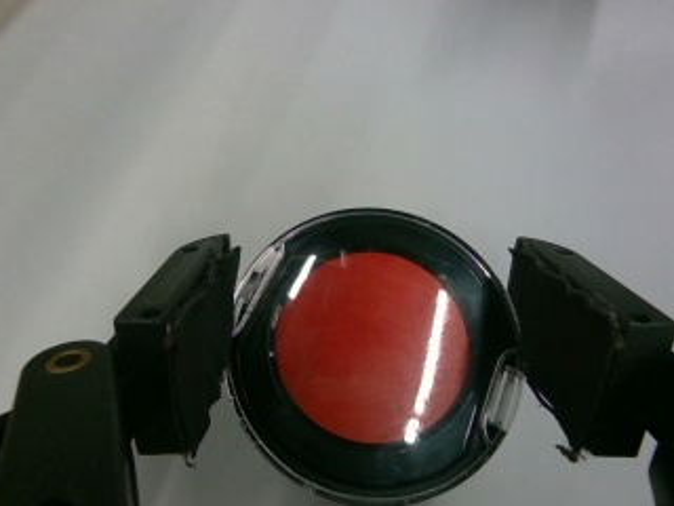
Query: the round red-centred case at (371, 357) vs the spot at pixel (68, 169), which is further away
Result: spot at pixel (68, 169)
